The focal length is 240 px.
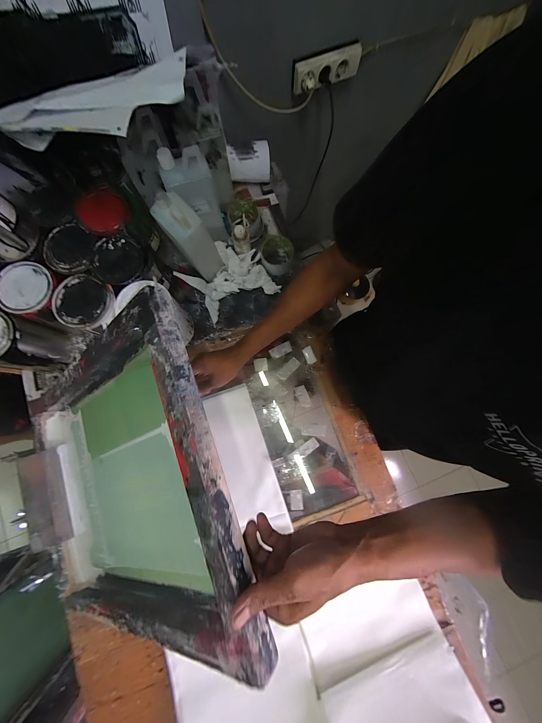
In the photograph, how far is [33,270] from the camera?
0.466 meters

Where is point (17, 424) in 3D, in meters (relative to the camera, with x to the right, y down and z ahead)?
(-0.749, 0.185, 0.706)

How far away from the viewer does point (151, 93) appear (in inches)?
11.82

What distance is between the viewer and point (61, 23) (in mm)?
371

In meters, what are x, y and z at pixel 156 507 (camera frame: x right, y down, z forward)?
(-0.161, 0.205, 0.337)

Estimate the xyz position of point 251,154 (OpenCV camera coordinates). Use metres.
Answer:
(-0.049, -0.517, 0.599)

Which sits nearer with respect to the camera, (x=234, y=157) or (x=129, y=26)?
(x=129, y=26)

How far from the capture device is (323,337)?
602 millimetres

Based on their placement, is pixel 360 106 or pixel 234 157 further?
pixel 360 106

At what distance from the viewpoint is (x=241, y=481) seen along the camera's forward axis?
543 mm

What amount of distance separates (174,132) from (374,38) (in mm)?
638

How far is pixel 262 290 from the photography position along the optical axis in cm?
62.1

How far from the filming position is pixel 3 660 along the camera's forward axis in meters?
0.818

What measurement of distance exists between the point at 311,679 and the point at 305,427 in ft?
1.467

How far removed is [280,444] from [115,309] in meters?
0.452

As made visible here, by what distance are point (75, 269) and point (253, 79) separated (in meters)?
0.720

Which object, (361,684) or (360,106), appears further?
(360,106)

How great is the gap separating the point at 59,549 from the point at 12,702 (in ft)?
3.098

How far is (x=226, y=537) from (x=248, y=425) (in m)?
0.331

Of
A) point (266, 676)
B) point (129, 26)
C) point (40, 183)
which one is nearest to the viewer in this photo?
point (266, 676)

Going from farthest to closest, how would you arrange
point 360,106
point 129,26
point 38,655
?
point 38,655, point 360,106, point 129,26

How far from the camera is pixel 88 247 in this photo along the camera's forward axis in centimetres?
47.2

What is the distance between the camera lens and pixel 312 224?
1273 mm
